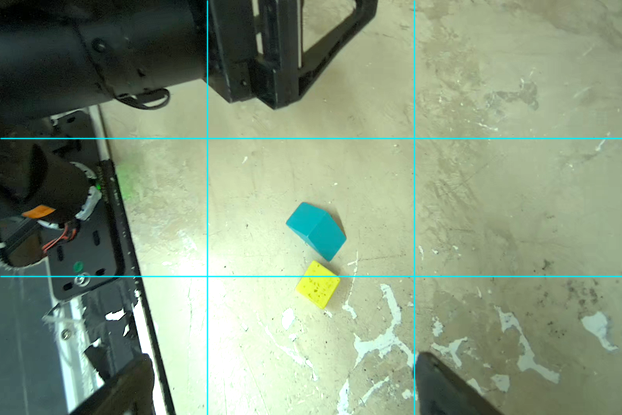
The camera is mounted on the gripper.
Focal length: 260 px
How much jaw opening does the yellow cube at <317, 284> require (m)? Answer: 0.029 meters.
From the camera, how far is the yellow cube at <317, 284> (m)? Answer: 0.231 meters.
